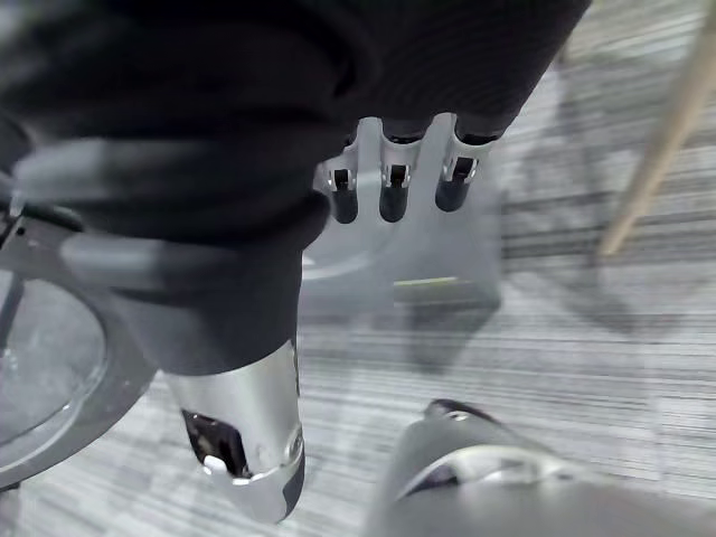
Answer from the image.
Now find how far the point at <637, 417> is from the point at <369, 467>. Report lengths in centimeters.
40.1 centimeters
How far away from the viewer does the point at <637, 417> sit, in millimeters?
464 millimeters
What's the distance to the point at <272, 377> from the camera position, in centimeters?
6.2 centimeters
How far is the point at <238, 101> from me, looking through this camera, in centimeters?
4.1 centimeters
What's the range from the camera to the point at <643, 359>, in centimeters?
48.3 centimeters
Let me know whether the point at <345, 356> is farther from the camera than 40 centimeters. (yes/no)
yes
